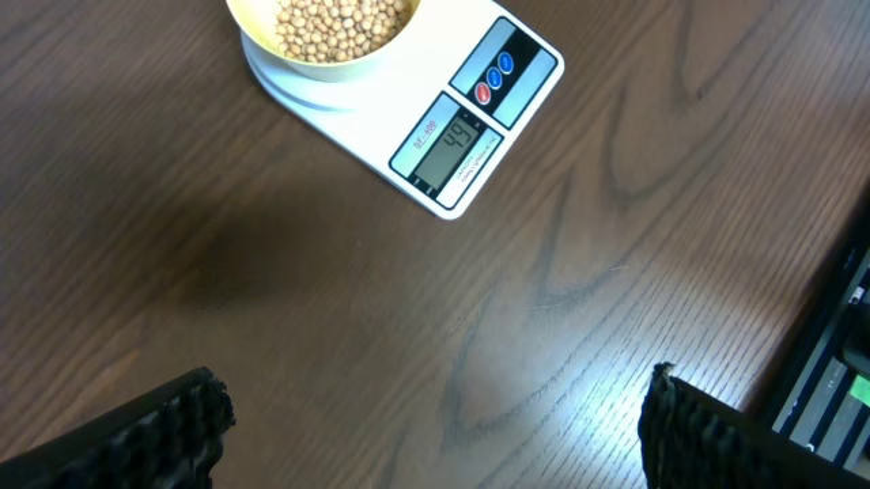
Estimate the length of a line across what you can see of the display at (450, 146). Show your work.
True size ~ 5.1 cm
Opposite edges: (425, 181), (468, 124)
Size in the image = sqrt((468 - 425)**2 + (181 - 124)**2) = 71 px
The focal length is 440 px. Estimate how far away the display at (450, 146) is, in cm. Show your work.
Distance = focal length * true size / size in the image = 440 * 5.1 / 71 = 31.6 cm
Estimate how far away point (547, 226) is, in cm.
32.5
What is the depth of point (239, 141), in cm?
32.5
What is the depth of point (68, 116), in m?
0.32
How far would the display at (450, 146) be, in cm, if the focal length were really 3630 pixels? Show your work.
Distance = focal length * true size / size in the image = 3630 * 5.1 / 71 = 260.7 cm
